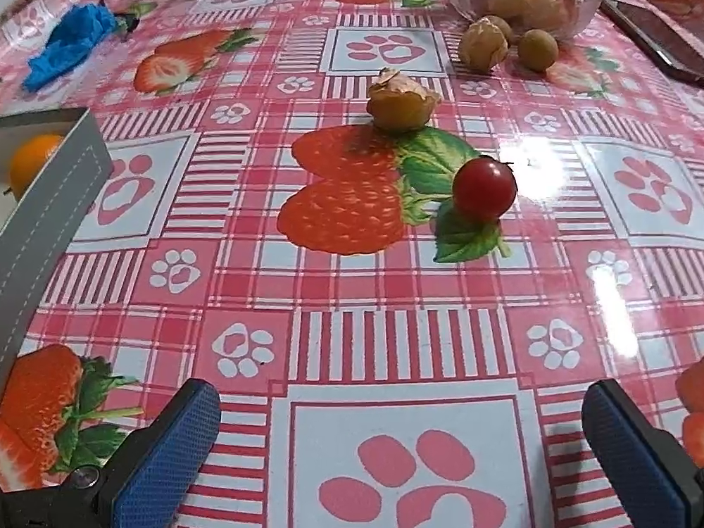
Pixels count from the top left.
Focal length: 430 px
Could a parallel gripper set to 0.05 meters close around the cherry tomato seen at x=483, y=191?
yes

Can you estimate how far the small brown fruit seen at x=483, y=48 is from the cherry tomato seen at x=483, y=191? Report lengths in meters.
I'd say 0.115 meters.

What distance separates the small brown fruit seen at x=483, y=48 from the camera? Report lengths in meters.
About 0.215 meters.

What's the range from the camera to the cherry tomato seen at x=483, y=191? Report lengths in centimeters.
14.8 centimeters.

